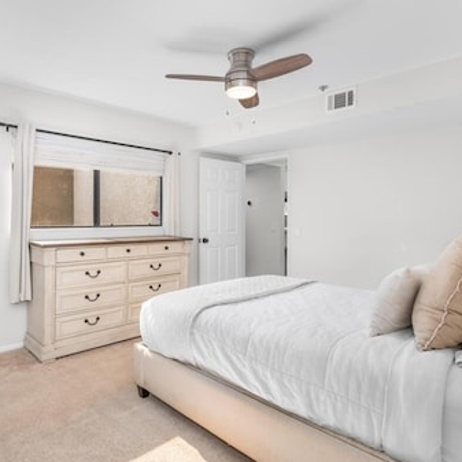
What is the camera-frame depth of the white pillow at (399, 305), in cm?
170.4
